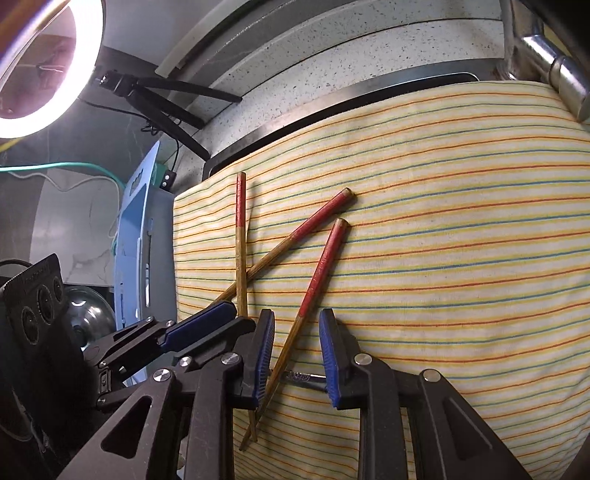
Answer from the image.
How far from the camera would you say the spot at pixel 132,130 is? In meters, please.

Roughly 0.306 m.

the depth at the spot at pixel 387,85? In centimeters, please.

14.9 cm.

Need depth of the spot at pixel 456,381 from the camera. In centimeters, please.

Roughly 8.1 cm from the viewpoint.

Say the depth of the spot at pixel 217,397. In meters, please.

Depth: 0.058 m.

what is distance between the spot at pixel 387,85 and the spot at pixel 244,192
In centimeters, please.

Just about 16.1 cm.

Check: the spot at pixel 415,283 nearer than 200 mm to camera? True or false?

true

